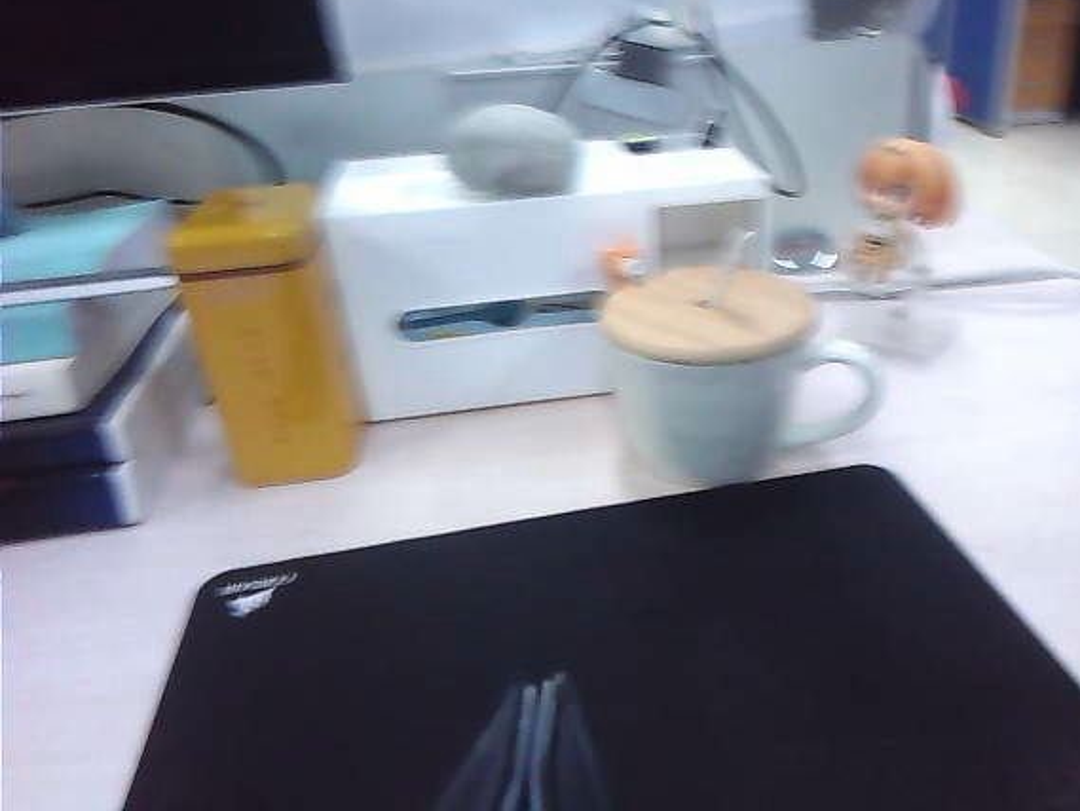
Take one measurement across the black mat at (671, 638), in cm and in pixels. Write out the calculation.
True size ≈ 32.8 cm
Opposite edges: (183, 638), (1037, 638)
Size in pixels = 1037 - 183 = 854 px
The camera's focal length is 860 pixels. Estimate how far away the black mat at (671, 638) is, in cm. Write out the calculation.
Distance = focal length * true size / size in pixels = 860 * 32.8 / 854 = 33.0 cm
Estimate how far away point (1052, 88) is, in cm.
369.9
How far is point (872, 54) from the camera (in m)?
0.61
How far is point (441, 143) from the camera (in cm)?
61.6
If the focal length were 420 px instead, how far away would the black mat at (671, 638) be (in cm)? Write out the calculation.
Distance = focal length * true size / size in pixels = 420 * 32.8 / 854 = 16.1 cm
